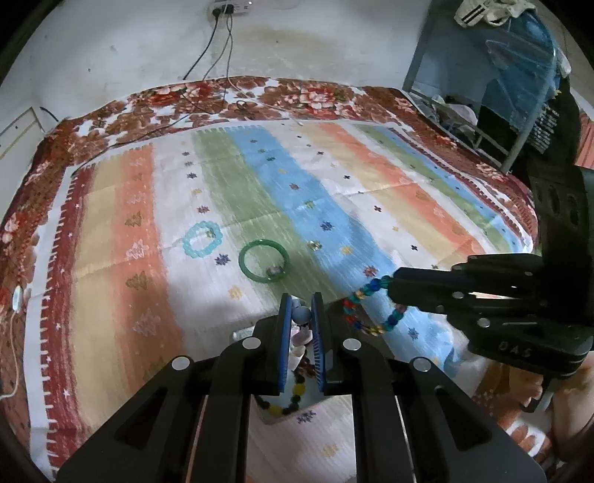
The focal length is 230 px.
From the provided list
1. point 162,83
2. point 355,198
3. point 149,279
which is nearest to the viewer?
point 149,279

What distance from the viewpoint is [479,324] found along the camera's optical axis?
0.084 m

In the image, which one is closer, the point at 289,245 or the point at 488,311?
the point at 488,311

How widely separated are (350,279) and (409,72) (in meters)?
1.588

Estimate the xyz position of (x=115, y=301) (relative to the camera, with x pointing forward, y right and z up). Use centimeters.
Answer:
(23.5, -26.0, -7.8)

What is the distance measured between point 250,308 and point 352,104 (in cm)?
104.9

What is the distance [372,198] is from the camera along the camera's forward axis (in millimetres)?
492

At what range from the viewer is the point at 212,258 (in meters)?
0.321

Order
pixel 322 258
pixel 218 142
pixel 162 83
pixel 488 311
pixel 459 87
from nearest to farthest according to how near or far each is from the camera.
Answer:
pixel 488 311 → pixel 322 258 → pixel 218 142 → pixel 162 83 → pixel 459 87

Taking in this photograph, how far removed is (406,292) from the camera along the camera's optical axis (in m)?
0.138

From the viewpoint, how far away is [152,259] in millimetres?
295

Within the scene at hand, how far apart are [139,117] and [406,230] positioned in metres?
0.916

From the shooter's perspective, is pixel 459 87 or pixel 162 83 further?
pixel 459 87

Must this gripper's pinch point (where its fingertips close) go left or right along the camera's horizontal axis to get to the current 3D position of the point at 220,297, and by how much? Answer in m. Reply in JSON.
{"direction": "left", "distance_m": 0.106}

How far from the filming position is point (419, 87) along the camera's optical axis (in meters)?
1.159

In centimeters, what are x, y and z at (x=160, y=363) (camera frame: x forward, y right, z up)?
(20.0, -16.2, -13.6)

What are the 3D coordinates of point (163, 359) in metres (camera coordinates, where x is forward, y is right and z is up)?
(0.206, -0.159, -0.131)

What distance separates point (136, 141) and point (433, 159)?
1.099 metres

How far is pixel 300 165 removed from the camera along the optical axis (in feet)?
1.735

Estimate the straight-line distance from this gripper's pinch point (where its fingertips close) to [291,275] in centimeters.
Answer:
20.0

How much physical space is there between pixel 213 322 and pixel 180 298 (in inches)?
2.28

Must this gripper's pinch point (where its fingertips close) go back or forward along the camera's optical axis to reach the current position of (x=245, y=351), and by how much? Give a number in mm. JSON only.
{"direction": "back", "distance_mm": 57}

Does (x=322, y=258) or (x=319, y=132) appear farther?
(x=319, y=132)

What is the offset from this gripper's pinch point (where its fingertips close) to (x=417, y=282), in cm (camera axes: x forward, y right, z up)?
(0.4, 7.6, 1.1)

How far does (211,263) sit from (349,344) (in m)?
0.280

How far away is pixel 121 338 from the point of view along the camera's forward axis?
0.206 metres

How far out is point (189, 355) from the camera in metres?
0.221
